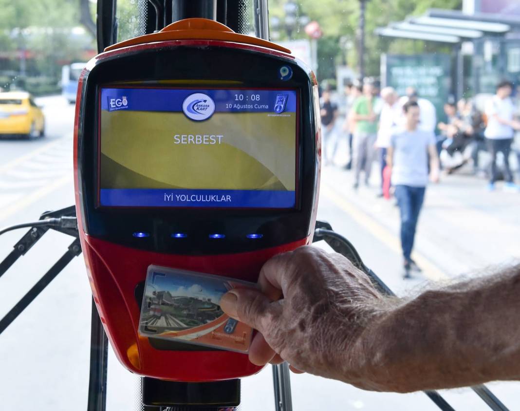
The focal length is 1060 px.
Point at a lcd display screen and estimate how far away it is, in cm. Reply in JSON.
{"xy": [197, 147], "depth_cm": 83.3}
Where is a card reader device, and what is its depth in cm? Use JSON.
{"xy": [191, 177], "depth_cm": 84.0}
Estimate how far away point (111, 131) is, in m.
0.833
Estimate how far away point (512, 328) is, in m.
0.674
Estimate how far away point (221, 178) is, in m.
0.841
